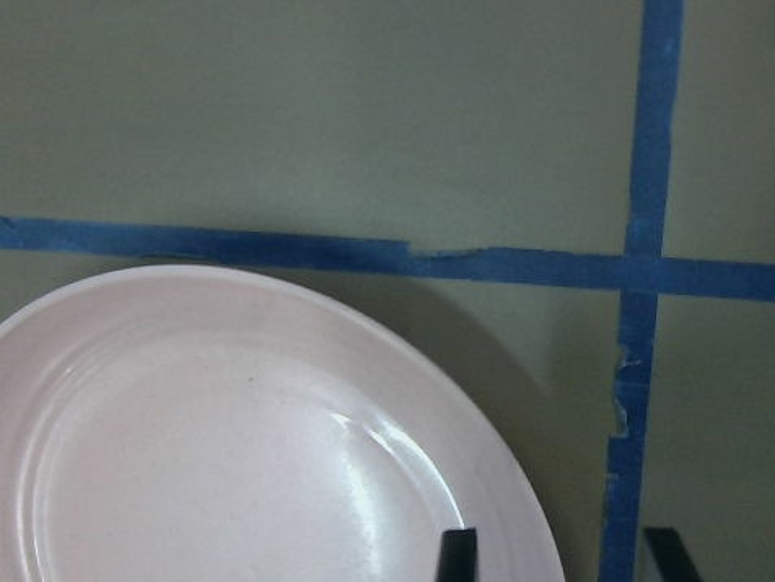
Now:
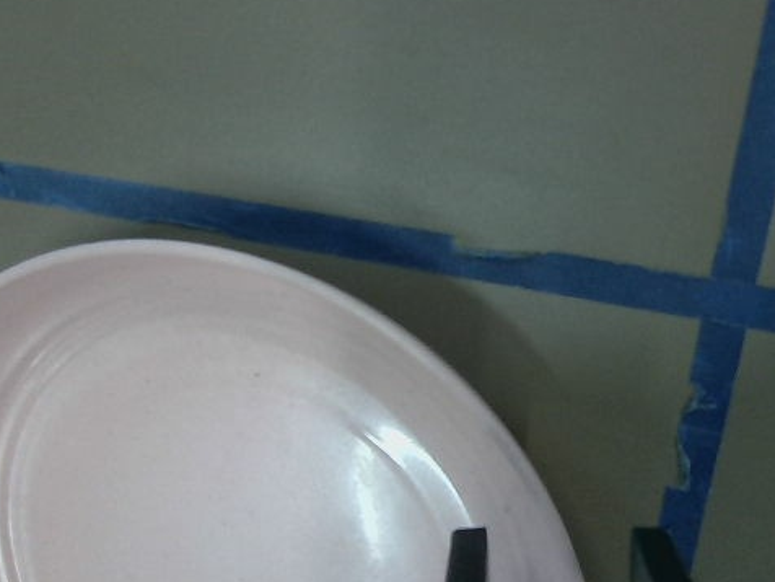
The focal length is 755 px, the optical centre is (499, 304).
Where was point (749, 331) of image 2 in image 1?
[661, 296]
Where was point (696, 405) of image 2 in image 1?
[624, 363]
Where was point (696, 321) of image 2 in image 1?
[616, 293]
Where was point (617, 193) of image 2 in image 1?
[541, 192]
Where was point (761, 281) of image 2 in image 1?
[664, 253]
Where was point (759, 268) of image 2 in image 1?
[662, 243]
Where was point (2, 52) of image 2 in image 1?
[5, 123]
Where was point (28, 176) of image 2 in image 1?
[34, 228]
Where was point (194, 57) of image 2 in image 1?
[175, 113]
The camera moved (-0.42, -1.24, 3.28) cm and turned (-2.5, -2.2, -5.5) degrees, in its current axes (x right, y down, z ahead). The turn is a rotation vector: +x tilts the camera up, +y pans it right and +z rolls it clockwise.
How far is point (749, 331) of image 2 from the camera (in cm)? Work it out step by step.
Same point in image 1: (661, 296)
Lens distortion: small
Without the rotation = (661, 296) rotated by (2.5, 2.2, 5.5) degrees = (693, 280)
Disparity in x = 693 - 749 = -56 px
Pixels from centre = 693 - 499 = 194 px
Depth = (focal length · move right - pixels from centre · move ahead) / disparity = (755 · (-0.42) - 194 · 3.28) / (-56) = (-317.1 - 636.32) / (-56) = -953.42 / (-56) = 17.0 cm
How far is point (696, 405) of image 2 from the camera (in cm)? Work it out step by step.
Same point in image 1: (624, 363)
Lens distortion: small
Without the rotation = (624, 363) rotated by (2.5, 2.2, 5.5) degrees = (649, 343)
Disparity in y = 343 - 405 = -62 px
Pixels from centre = 343 - 304 = 39 px
Depth = (focal length · move down - pixels from centre · move ahead) / disparity = (755 · (-1.24) - 39 · 3.28) / (-62) = (-936.2 - 127.92) / (-62) = -1064.12 / (-62) = 17.2 cm
